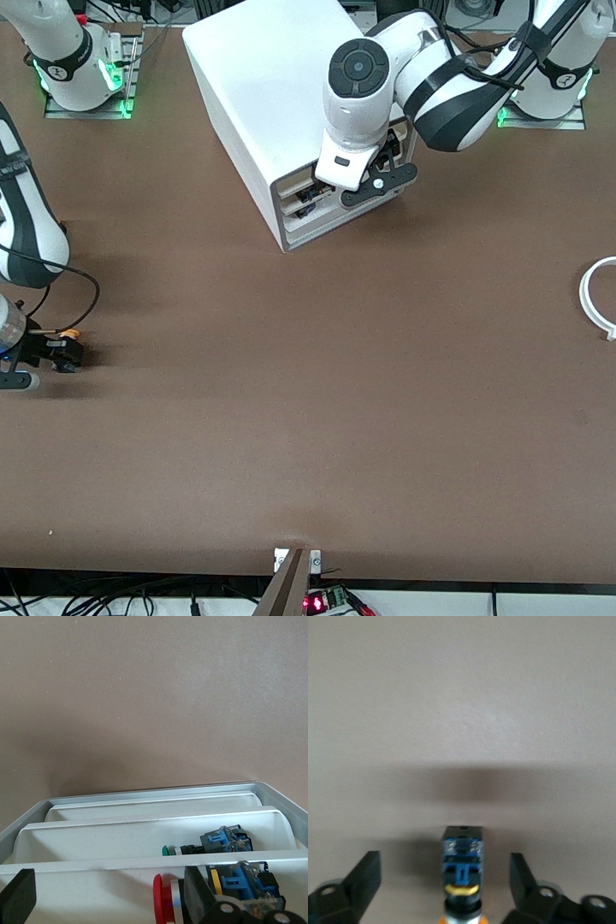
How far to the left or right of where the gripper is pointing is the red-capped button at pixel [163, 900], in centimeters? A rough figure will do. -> 3 right
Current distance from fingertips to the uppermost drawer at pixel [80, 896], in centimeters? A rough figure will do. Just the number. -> 5
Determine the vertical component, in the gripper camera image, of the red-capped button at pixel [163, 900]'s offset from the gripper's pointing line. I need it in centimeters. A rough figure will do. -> 2 down
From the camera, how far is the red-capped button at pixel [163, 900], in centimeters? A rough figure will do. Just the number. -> 17
